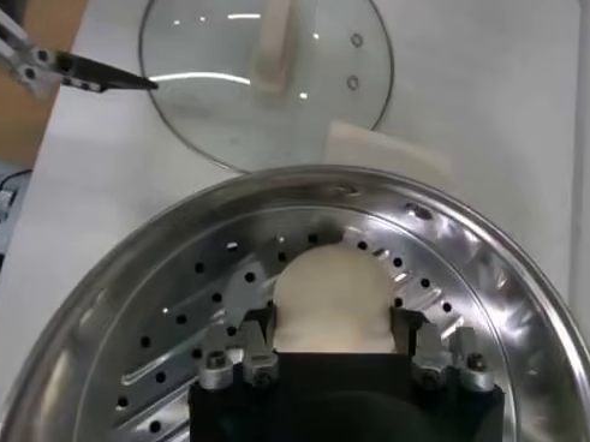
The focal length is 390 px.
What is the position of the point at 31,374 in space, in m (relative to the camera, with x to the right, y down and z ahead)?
(-0.153, 0.089, 0.234)

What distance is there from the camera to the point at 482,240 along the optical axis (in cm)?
24.9

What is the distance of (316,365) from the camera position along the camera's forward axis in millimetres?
157

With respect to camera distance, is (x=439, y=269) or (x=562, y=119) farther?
(x=562, y=119)

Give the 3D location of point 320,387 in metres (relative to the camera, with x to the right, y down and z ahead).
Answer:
(0.009, 0.061, 0.143)

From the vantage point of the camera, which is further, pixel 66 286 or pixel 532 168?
pixel 532 168

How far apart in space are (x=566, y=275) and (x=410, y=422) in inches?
16.33

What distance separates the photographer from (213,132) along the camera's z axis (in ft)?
1.359

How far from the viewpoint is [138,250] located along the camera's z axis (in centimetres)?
25.2

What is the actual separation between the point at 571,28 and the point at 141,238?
581 millimetres

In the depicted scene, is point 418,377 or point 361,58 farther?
point 361,58

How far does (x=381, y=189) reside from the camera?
10.30 inches

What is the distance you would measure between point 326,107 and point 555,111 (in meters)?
0.292

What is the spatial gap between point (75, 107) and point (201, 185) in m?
0.151

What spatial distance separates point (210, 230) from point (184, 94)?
0.215 m

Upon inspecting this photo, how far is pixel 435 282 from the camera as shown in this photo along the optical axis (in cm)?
26.7

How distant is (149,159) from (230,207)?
7.15 inches

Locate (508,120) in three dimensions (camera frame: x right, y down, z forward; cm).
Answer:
(25.7, -12.1, 45.9)

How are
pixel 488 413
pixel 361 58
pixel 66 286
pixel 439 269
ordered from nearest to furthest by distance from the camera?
pixel 488 413 → pixel 439 269 → pixel 66 286 → pixel 361 58

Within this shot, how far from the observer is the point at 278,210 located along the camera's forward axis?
27.1 centimetres

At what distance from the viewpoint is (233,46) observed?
435 mm

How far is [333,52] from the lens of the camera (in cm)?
44.6

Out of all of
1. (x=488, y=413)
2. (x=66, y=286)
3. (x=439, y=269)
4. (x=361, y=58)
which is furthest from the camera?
(x=361, y=58)
